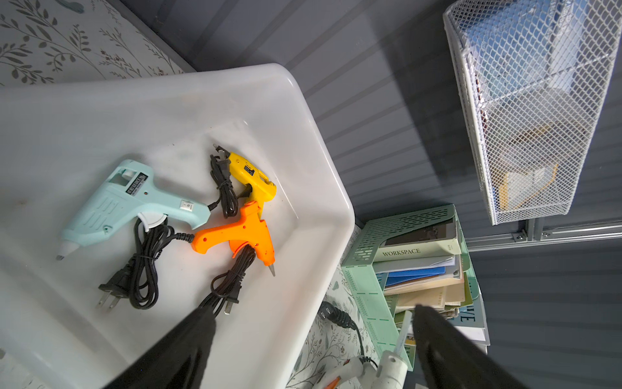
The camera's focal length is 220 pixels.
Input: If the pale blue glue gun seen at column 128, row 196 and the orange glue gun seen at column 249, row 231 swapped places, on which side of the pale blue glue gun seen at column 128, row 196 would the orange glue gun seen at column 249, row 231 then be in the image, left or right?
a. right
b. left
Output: b
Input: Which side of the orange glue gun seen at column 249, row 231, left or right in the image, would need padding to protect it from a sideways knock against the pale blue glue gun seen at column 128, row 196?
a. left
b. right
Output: a
